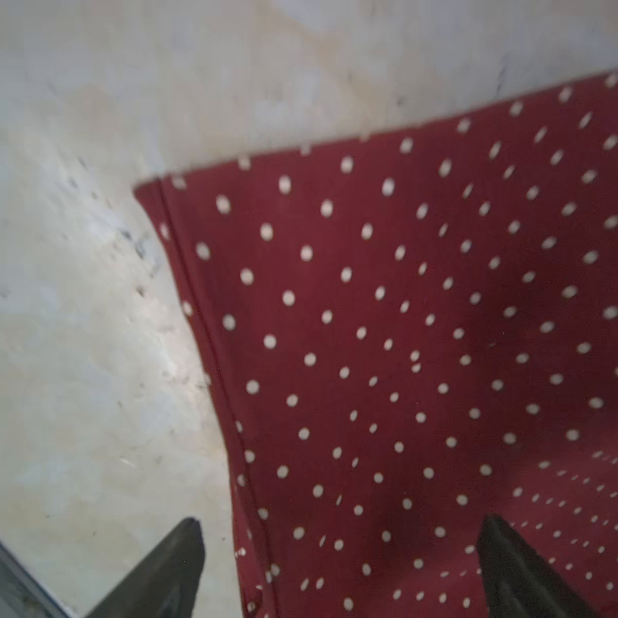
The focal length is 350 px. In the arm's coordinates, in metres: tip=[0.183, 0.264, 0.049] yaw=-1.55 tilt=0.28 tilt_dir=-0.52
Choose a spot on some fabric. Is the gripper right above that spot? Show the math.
Fabric: at (513, 310)
Spot straight below the gripper: (338, 455)
Offset right in the picture ≈ 0.060 m
Offset up in the picture ≈ 0.046 m
Picture right, in the arm's axes = (cos(yaw), sin(yaw)) = (cos(-1.55), sin(-1.55)) = (0.021, -1.000)
Picture up, in the arm's axes = (-sin(yaw), cos(yaw)) = (1.000, 0.021)
Move = offset right × picture right + offset up × picture up = 0.060 × (0.021, -1.000) + 0.046 × (1.000, 0.021) = (0.047, -0.059) m
Target = tip + move = (0.183, 0.264) + (0.047, -0.059) = (0.230, 0.205) m
Length of the move = √(0.047² + (-0.059)²) = 0.075 m
Lined up (within 0.02 m)? 0.075 ≥ 0.02, so no
